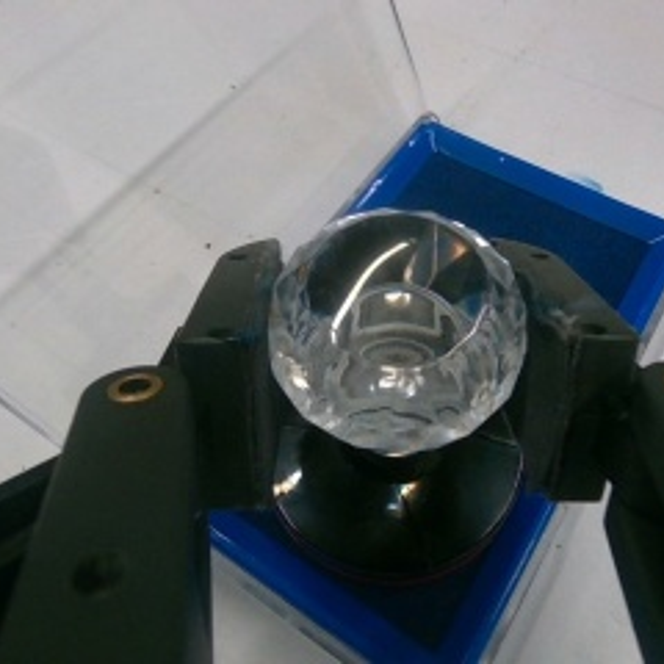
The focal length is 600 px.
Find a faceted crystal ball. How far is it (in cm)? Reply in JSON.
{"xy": [397, 316], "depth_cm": 8.9}
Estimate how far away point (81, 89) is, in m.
0.22
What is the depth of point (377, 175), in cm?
17.1
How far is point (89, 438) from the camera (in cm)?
6.8
